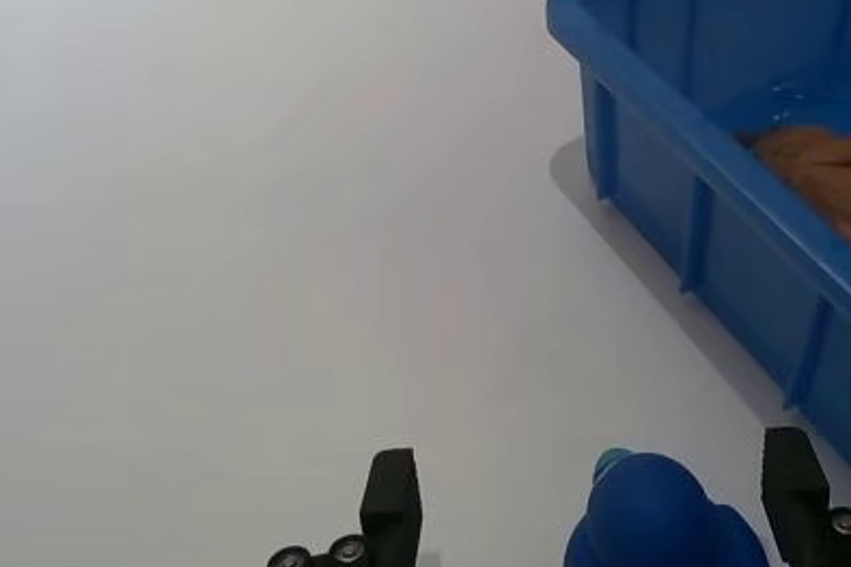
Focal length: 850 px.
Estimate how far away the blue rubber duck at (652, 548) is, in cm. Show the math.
Actual size ≈ 4.0 cm
Opposite edges: (567, 542), (767, 558)
Apparent size = √((767 - 567)² + (558 - 542)²) = 201 px
Depth = focal length × actual size / apparent size = 850 × 4.0 / 201 = 16.9 cm
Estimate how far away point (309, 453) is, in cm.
22.6
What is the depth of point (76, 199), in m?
0.29
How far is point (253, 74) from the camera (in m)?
0.33
